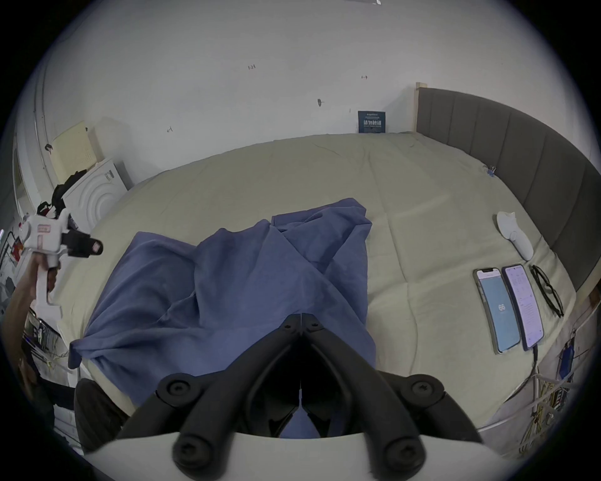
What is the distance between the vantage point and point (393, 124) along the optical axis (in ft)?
2.77

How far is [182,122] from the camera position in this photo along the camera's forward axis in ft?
2.63

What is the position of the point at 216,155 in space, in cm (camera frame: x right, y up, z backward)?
(-46.7, 47.5, -84.7)

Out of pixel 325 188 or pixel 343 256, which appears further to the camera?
pixel 325 188

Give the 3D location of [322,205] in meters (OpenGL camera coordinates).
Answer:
(0.042, 0.070, -0.343)

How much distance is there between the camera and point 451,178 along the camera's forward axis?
359 mm

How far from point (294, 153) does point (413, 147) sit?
472 mm

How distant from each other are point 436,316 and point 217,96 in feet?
4.13

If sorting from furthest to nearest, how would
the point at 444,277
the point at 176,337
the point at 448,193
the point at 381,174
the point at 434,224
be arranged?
the point at 381,174 → the point at 448,193 → the point at 434,224 → the point at 444,277 → the point at 176,337

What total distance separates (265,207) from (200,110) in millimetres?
978

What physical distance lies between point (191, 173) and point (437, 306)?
0.94 meters

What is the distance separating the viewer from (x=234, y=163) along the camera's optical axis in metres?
0.65

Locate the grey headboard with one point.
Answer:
(519, 157)

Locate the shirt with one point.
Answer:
(227,285)

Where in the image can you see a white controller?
(516, 235)

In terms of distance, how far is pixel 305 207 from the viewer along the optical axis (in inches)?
13.61

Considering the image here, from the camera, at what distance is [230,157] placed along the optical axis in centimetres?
73.2

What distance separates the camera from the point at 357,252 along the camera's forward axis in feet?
0.72

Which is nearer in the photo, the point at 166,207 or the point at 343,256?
the point at 343,256

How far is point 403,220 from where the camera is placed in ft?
0.93
